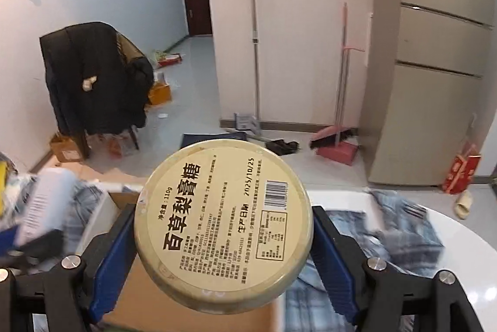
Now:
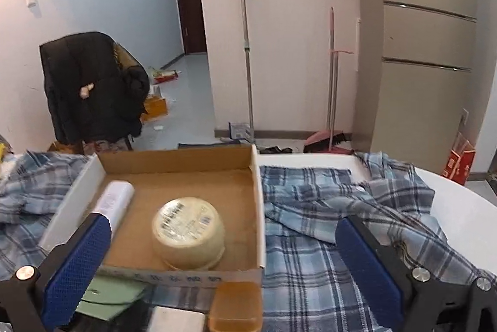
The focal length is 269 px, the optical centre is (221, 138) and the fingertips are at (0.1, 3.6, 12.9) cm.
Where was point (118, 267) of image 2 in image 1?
[142, 330]
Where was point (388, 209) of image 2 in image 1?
[399, 270]
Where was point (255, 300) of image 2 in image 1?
out of view
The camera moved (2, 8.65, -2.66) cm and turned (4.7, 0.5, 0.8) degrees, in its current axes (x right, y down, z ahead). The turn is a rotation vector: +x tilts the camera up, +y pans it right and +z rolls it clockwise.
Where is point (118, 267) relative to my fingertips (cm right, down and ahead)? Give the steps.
In image 1: (142, 330)
Lens distortion: too large to triangulate
Depth by eye ≈ 21.8 cm
Right of the camera ≈ -9.6 cm
Down from the camera ≈ 12.2 cm
From the fingertips = (right, down, depth) − fingertips = (-9.6, 12.2, 21.8) − (0.1, 3.6, 12.9) = (-9.7, 8.6, 8.9) cm
Is that point where the fingertips would close? no
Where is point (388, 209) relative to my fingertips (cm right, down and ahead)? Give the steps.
In image 1: (399, 270)
Lens distortion: too large to triangulate
Depth by eye ≈ 24.1 cm
Right of the camera ≈ 18.0 cm
Down from the camera ≈ 7.7 cm
From the fingertips = (right, down, depth) − fingertips = (18.0, 7.7, 24.1) − (0.1, 3.6, 12.9) = (17.9, 4.1, 11.2) cm
Is that point where the fingertips would close? no
